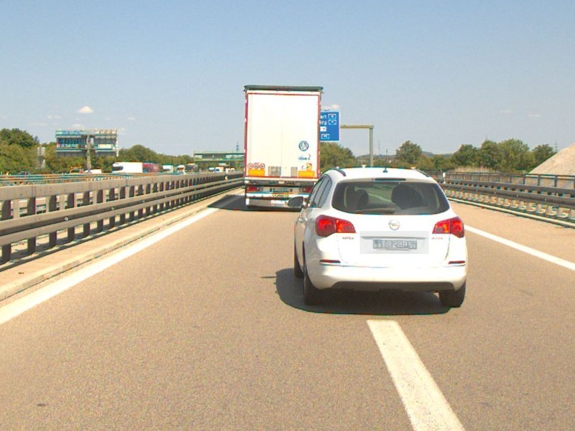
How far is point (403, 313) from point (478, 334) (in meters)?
1.32

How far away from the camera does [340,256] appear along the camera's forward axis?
30.9 feet

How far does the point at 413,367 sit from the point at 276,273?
21.5 feet

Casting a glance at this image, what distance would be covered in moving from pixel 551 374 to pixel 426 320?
2565 mm

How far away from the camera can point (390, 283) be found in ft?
30.6

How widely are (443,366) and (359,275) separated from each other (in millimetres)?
1879

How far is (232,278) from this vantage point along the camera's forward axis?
43.9ft

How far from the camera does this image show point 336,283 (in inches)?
382

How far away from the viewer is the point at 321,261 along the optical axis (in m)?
9.68

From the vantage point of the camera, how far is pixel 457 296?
9.43 meters

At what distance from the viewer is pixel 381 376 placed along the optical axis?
23.6ft

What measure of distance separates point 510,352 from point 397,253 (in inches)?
65.2

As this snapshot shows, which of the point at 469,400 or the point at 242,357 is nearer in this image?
the point at 469,400

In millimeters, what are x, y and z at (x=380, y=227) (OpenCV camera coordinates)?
(896, 111, 9436)

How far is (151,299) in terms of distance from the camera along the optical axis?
1107 cm

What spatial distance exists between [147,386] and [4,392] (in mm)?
961

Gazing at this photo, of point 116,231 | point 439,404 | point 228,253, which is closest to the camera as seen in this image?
point 439,404

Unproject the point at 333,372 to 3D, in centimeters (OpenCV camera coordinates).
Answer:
(34, 112, 741)

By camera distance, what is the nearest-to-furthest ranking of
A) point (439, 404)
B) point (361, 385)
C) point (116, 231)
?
point (439, 404), point (361, 385), point (116, 231)

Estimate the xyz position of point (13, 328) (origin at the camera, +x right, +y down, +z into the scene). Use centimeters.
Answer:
(-255, 101, 916)

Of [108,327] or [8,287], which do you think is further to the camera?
[8,287]

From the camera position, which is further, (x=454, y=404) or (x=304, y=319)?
(x=304, y=319)

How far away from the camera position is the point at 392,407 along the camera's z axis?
20.7 ft
